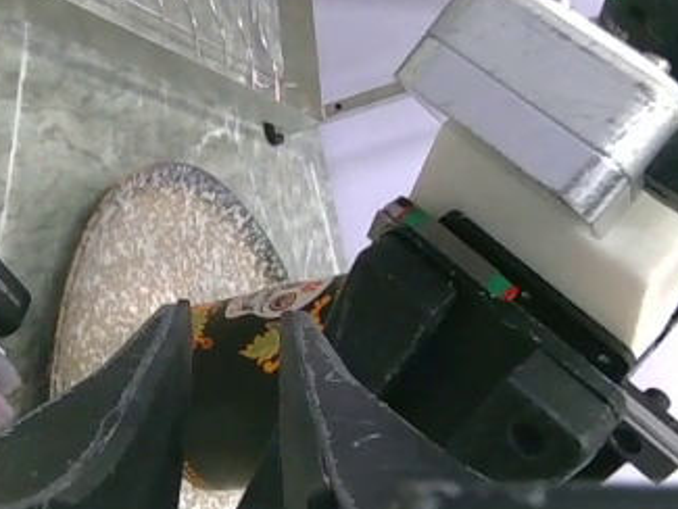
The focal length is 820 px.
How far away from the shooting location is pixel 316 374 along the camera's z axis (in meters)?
0.110

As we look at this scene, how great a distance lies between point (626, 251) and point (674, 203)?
3.0 cm

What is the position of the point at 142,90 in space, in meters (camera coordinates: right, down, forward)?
(-0.117, -0.098, 0.477)

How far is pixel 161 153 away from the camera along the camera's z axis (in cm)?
48.4

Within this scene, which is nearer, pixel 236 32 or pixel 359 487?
pixel 359 487

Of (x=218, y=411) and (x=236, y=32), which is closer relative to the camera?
(x=218, y=411)

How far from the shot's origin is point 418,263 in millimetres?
173

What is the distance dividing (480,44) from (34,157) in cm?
29.4

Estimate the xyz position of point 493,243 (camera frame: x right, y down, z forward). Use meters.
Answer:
(0.033, -0.003, 0.180)

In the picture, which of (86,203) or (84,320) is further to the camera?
(86,203)

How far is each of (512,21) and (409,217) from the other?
0.060 meters

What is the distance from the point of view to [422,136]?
776mm

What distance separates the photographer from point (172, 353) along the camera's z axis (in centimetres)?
12.7

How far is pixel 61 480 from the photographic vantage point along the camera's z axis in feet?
0.246

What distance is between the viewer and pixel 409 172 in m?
0.782

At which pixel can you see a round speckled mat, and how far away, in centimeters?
(157, 265), 44.0 centimeters

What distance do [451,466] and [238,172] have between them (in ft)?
1.660

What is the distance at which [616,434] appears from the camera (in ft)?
0.567
